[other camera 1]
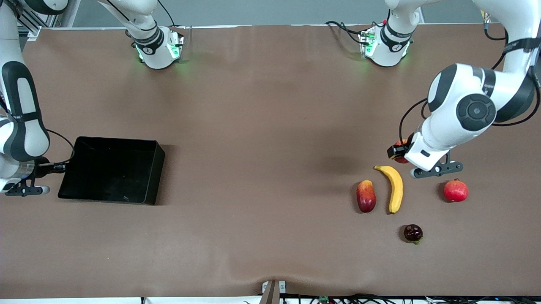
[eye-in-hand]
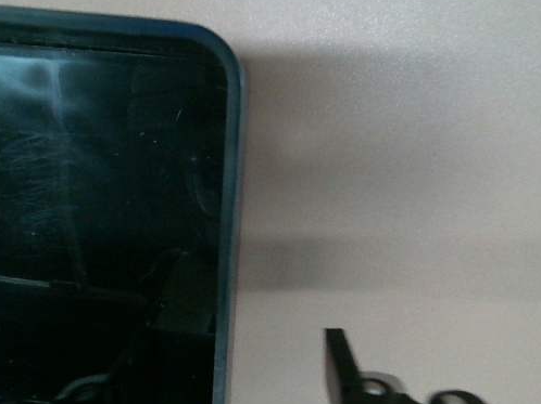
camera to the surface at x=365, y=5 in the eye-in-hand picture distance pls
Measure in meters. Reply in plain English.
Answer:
The camera is 0.189m from the surface at x=365, y=5 in the eye-in-hand picture.
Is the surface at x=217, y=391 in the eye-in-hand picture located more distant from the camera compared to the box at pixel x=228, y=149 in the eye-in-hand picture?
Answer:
yes
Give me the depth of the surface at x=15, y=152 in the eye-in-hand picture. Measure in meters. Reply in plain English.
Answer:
0.209m.
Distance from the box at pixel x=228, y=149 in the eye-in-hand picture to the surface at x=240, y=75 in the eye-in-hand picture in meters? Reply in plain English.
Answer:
Approximately 0.020m.
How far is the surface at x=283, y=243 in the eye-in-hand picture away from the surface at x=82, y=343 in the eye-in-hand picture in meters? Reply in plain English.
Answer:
Estimated: 0.131m.
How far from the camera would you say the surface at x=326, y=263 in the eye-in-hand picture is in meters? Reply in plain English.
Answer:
Roughly 0.232m from the viewpoint.
